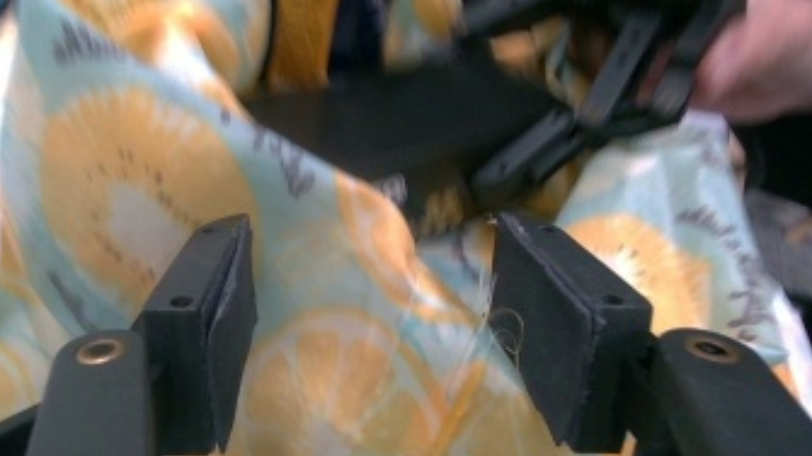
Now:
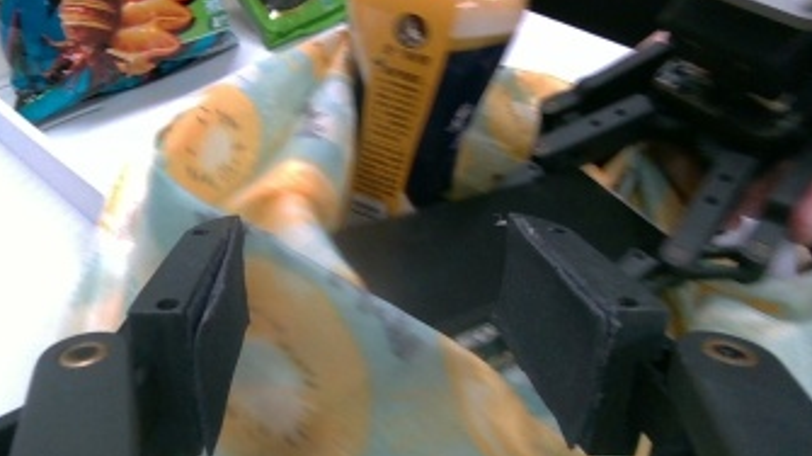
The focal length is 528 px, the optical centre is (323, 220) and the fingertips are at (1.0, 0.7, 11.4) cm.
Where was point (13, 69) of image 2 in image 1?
out of view
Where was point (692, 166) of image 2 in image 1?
[603, 36]
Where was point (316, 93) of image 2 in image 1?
out of view
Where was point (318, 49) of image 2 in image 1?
out of view
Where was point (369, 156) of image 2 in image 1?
[288, 32]
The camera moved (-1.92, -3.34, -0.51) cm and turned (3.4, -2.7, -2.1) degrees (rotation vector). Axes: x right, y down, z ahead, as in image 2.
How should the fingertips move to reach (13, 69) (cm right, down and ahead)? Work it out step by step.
In image 1: out of view, so can't triangulate
Estimated depth: about 27.8 cm
Right of the camera: about -16.5 cm
Down from the camera: about -8.1 cm
From the fingertips = (right, down, depth) - fingertips = (-16.5, -8.1, 27.8) - (1.0, 0.7, 11.4) = (-17.5, -8.8, 16.4) cm
Between the fingers? no
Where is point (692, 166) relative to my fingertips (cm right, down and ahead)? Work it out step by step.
In image 1: (603, 36)
Lens distortion: small
With the camera's turn undone = (603, 36) rotated by (-3.4, 2.7, 2.1) degrees = (636, 77)
Disparity in y = 77 - 166 = -89 px
Pixels from centre = 77 - 220 = -143 px
Depth = (focal length * move down - pixels from centre * move ahead) / disparity = (528 * (-3.34) - (-143) * (-0.51)) / (-89) = (-1763.52 - 72.93) / (-89) = -1836.45 / (-89) = 20.6 cm
Right of the camera = (x - centre x) * depth / focal length = (692 - 323) * 20.6 / 528 = 14.4 cm
Down from the camera = (y - centre y) * depth / focal length = (166 - 220) * 20.6 / 528 = -2.1 cm
From the fingertips = (right, down, depth) - fingertips = (14.4, -2.1, 20.6) - (1.0, 0.7, 11.4) = (13.4, -2.8, 9.2) cm
Between the fingers? no
